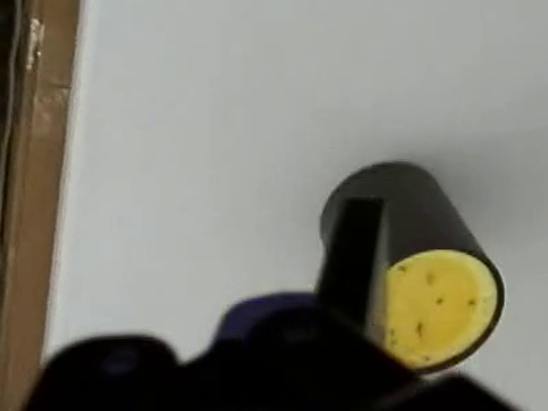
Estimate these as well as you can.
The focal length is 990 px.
[request] Distance, the spot at pixel (182, 73) to the spot at pixel (263, 171)? Use centimetres. Digits only.
[reply] 8.1
[request] Distance, the spot at pixel (198, 88) to the spot at pixel (238, 160)? Use centimetres. Digits only.
[reply] 5.3
[request] Distance, the spot at pixel (118, 42) to the spot at pixel (391, 322)? Use centimetres. Digits only.
[reply] 21.5
[request] distance from camera to the spot at pixel (238, 160)? Use centimetres. Digits only.
[reply] 61.2
[request] distance from camera to the spot at pixel (263, 171)? Use centimetres. Digits only.
[reply] 61.9
[request] Depth reading at the spot at pixel (391, 322)? Use centimetres. Digits only.
[reply] 57.0
[request] What's the distance to the spot at pixel (198, 88) from the camera position? Use centimetres. Digits only.
[reply] 58.4
